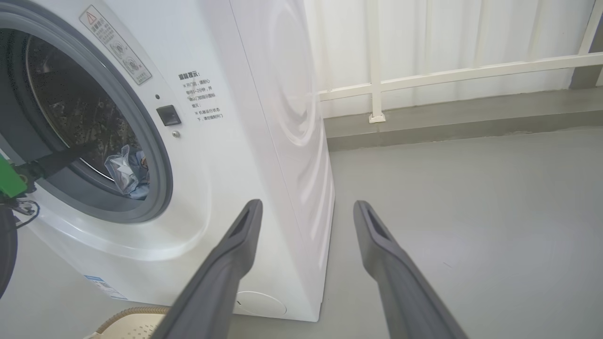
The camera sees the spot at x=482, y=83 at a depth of 101.9 centimeters.
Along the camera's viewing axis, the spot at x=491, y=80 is 100.6 centimeters out.
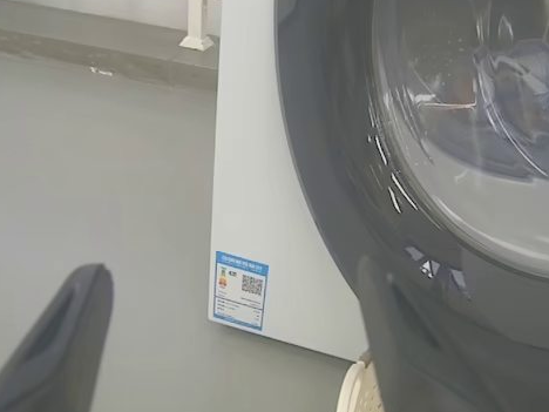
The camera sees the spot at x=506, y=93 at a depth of 55.7 centimeters.
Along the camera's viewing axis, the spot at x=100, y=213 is 97.9 centimeters out.
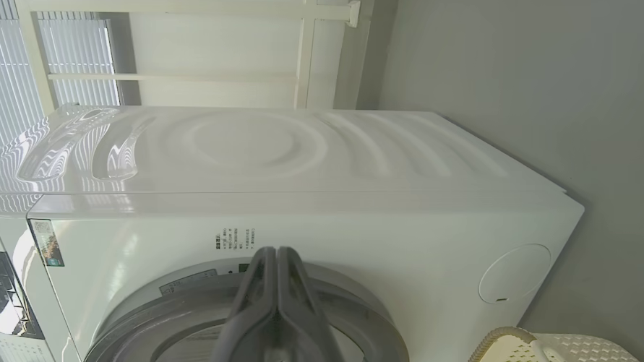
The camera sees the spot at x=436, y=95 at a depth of 94.4 centimeters.
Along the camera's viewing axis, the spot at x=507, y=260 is 50.0 centimeters out.
